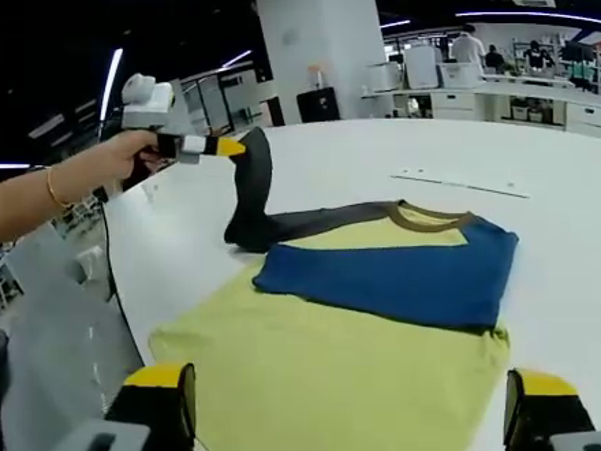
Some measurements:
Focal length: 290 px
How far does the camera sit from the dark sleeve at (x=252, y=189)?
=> 16.5 in
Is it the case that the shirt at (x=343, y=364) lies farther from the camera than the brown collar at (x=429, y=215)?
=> no
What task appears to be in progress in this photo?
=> A garment is being folded on a white table.
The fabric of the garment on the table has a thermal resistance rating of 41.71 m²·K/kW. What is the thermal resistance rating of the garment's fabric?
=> 41.71 m²·K/kW
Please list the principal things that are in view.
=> Garment, white table, grippers, arm with bracelet, pillar, background people
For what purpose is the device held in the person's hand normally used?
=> It is a hand-held gripper used for grasping and moving objects.
